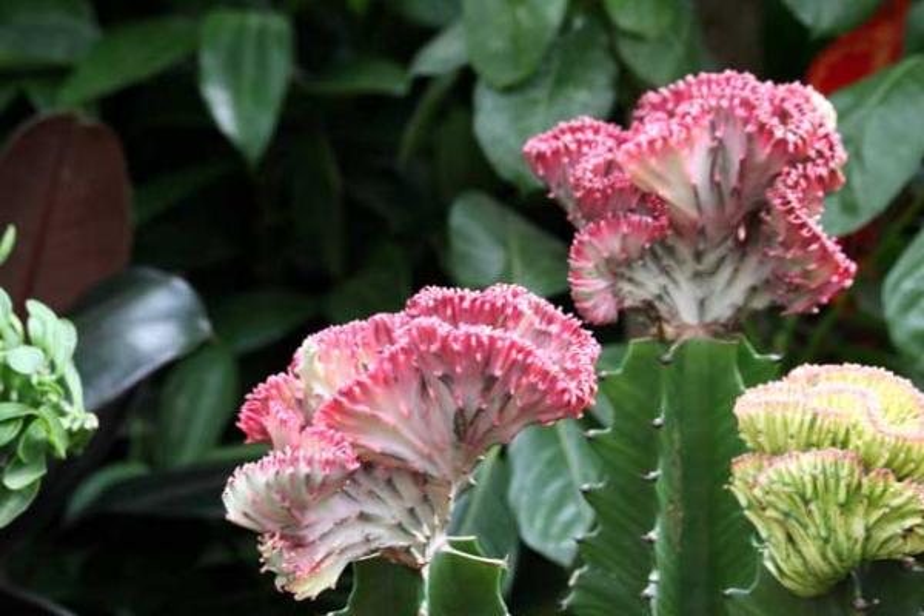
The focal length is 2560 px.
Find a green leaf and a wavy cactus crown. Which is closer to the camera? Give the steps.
Green leaf: at (545, 99), depth ~ 134.8 cm
Wavy cactus crown: at (399, 424), depth ~ 69.0 cm
Compare the depths: 69.0 < 134.8
Closer to the camera: wavy cactus crown
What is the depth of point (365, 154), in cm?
173.6
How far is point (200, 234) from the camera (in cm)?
170.3
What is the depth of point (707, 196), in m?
0.772
